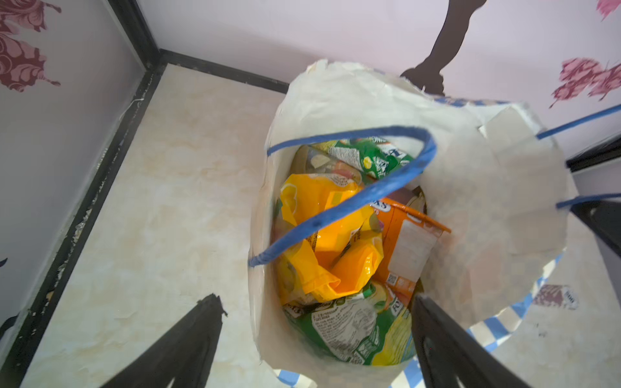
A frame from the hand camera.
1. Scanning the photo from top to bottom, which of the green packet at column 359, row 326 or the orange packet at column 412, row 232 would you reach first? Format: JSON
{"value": "the orange packet"}
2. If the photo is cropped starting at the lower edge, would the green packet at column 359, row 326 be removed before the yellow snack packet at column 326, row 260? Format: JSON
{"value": "yes"}
